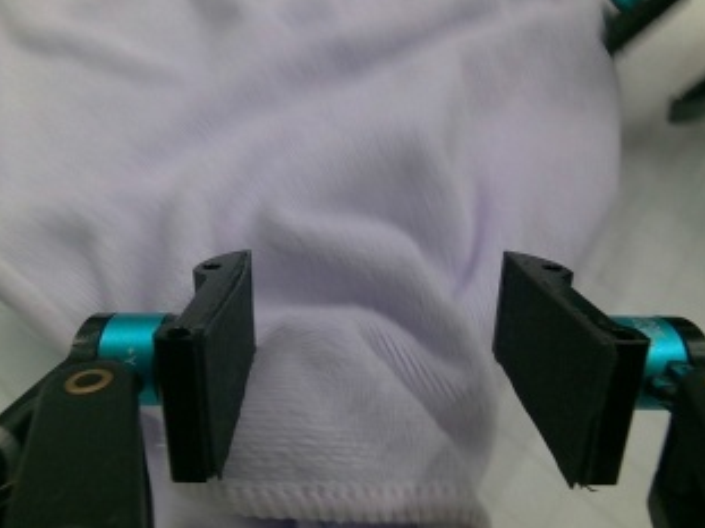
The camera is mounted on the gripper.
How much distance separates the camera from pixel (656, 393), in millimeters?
77 millimeters

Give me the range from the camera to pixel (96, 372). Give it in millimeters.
69 millimeters

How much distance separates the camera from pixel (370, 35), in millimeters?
260 millimeters

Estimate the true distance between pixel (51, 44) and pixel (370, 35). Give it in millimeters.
162 millimeters

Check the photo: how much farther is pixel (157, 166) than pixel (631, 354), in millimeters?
133 millimeters

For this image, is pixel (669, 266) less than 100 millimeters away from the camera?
no

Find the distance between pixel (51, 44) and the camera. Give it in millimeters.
237 millimeters

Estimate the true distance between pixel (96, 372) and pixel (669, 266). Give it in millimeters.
223 millimeters

